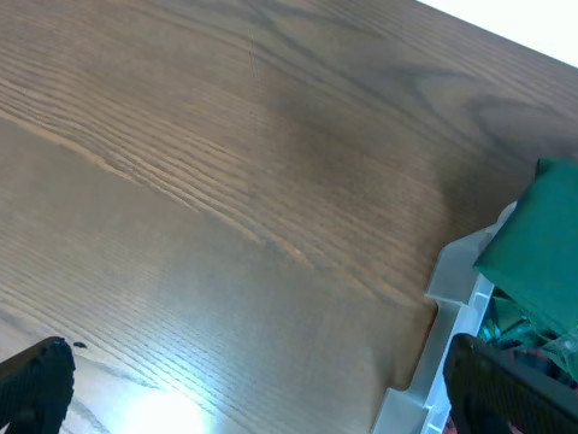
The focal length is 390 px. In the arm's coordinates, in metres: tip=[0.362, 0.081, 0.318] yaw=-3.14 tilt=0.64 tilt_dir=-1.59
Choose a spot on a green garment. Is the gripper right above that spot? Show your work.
Green garment: pixel (556, 257)
Where the gripper would land: (243, 306)
Offset right in the picture ~ 0.229 m
Offset up in the picture ~ 0.042 m
Picture right, in the arm's axes = (cos(yaw), sin(yaw)) = (cos(-3.14), sin(-3.14)) = (-1.000, -0.002)
Picture up, in the arm's axes = (-sin(yaw), cos(yaw)) = (0.002, -1.000)
Move = offset right * picture right + offset up * picture up = 0.229 * (-1.000, -0.002) + 0.042 * (0.002, -1.000) = (-0.229, -0.042) m
Goal = tip + move = (0.362, 0.081) + (-0.229, -0.042) = (0.133, 0.039) m
Distance to move = sqrt((-0.229)**2 + (-0.042)**2) = 0.233 m
Lined up (within 0.02 m)? 0.233 >= 0.02, so no
